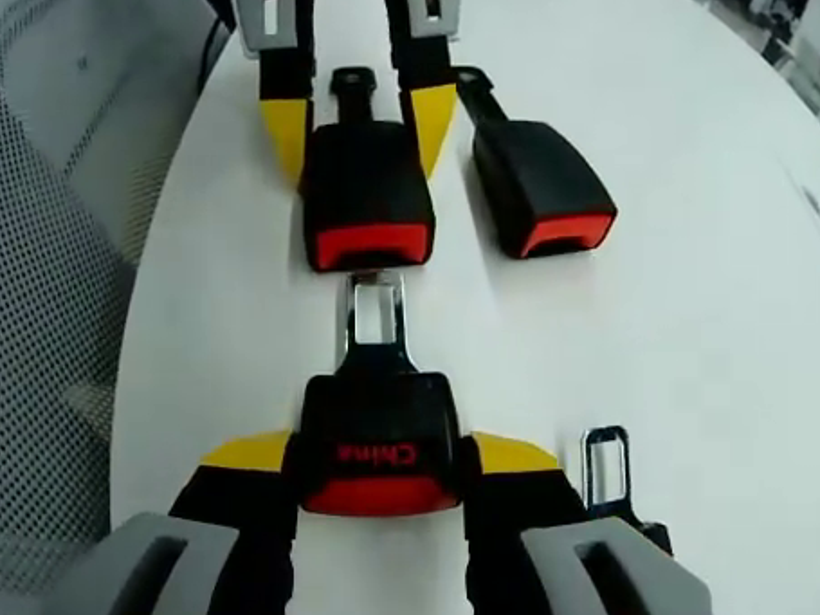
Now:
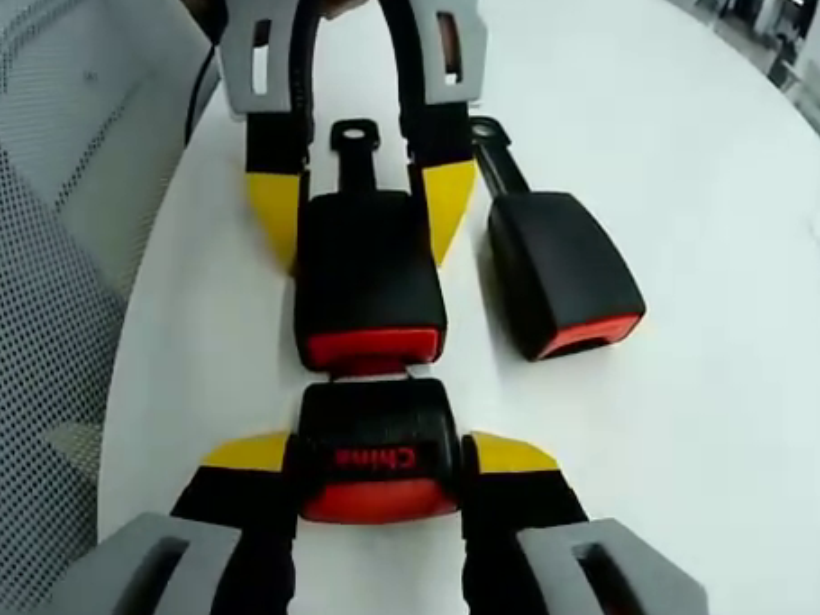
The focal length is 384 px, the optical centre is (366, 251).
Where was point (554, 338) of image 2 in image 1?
[533, 230]
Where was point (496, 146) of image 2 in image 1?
[480, 89]
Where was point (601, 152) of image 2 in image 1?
[578, 97]
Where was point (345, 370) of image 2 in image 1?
[347, 266]
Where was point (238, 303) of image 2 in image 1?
[251, 219]
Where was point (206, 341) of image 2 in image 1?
[222, 252]
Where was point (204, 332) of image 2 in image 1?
[220, 244]
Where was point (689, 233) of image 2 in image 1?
[665, 168]
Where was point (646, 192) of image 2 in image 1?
[622, 131]
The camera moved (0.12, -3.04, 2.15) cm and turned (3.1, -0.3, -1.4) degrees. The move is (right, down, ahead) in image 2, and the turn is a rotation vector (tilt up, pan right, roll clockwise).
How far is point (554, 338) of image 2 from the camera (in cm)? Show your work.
Same point in image 1: (533, 230)
Lens distortion: too large to triangulate
Estimated depth ≈ 12.4 cm
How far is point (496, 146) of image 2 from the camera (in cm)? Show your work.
Same point in image 1: (480, 89)
Lens distortion: too large to triangulate
Estimated depth ≈ 21.4 cm
